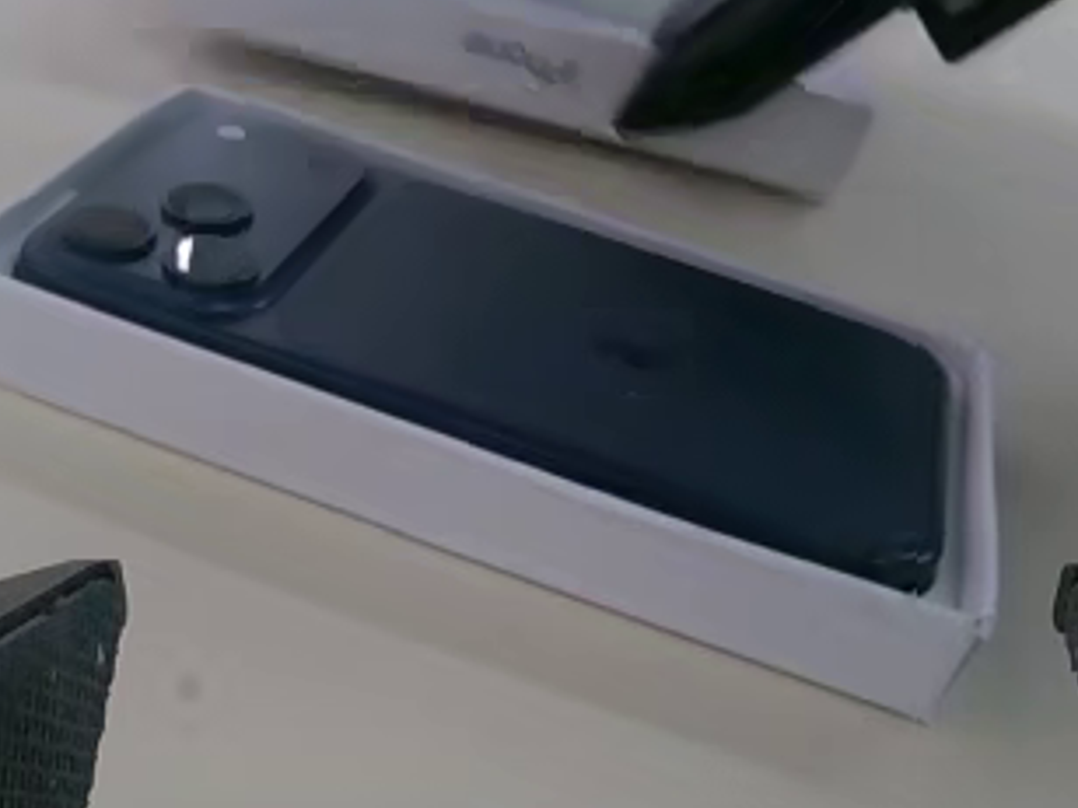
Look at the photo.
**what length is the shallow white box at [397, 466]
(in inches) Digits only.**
7

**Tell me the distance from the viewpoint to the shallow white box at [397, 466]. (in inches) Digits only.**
8

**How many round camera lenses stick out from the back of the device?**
There are three round lenses sticking out.

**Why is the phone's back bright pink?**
It isn't pink; it's dark blue.

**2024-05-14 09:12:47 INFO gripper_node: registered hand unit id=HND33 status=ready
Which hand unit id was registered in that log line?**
The registered hand unit id was HND33.

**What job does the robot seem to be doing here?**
It seems to be packing or unpacking a smartphone in its box.

